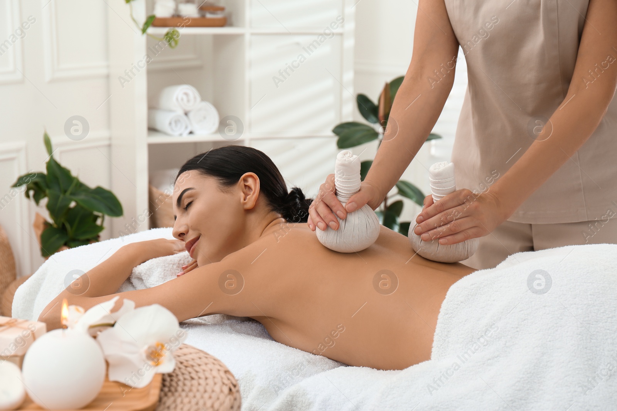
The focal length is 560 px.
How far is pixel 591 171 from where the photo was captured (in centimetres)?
121

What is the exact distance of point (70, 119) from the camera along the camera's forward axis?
2506 millimetres

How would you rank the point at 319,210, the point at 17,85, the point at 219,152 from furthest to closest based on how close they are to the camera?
the point at 17,85 > the point at 219,152 > the point at 319,210

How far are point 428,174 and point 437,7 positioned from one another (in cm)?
188

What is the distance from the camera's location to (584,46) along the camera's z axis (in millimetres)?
1063

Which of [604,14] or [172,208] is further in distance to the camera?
[172,208]

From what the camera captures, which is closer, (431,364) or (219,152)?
(431,364)

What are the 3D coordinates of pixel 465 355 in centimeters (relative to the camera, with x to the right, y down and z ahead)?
(25, 24, 91)

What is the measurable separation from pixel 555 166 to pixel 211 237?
0.72m

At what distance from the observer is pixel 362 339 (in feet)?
3.54

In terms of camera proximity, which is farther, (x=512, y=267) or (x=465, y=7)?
(x=465, y=7)

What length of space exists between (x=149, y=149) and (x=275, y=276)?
6.36 feet

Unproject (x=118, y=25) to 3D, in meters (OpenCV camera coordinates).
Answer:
(-0.83, -0.79, 2.46)

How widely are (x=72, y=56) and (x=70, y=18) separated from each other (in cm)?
16

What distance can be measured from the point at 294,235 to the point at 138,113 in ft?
4.74

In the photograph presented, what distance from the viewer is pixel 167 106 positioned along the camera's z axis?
249 cm

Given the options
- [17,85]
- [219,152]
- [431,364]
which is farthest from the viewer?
[17,85]

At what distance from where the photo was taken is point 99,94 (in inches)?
103

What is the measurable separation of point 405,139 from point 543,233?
0.38 metres

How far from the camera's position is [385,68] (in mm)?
3162

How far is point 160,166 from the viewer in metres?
2.92

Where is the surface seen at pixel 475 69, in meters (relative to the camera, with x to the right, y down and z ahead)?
(0.38, -0.31, 1.29)

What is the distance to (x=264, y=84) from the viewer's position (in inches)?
102
